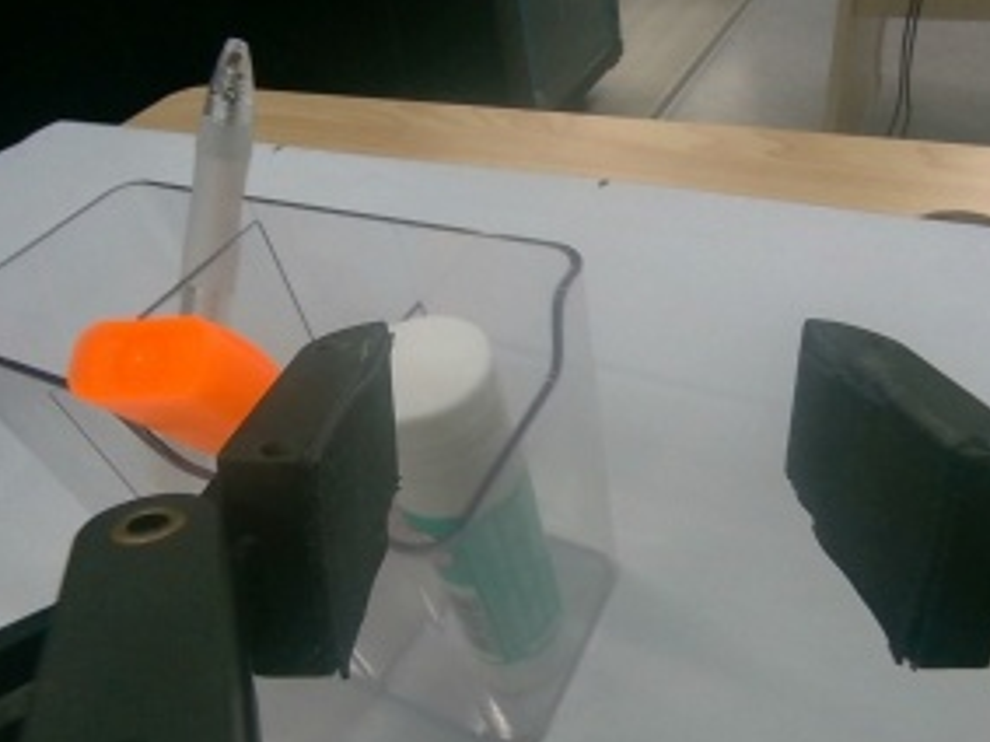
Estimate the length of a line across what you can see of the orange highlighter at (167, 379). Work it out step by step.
Real size ≈ 1.9 cm
Endpoints: (147, 425), (196, 316)
Apparent size = √((196 - 147)² + (425 - 316)²) = 120 px
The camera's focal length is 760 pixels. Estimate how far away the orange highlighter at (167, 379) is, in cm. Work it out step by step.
Depth = focal length × real size / apparent size = 760 × 1.9 / 120 = 12.0 cm
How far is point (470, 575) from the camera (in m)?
0.125
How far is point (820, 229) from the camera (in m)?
0.305
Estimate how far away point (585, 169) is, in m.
0.408
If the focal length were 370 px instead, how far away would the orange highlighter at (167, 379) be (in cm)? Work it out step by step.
Depth = focal length × real size / apparent size = 370 × 1.9 / 120 = 5.9 cm
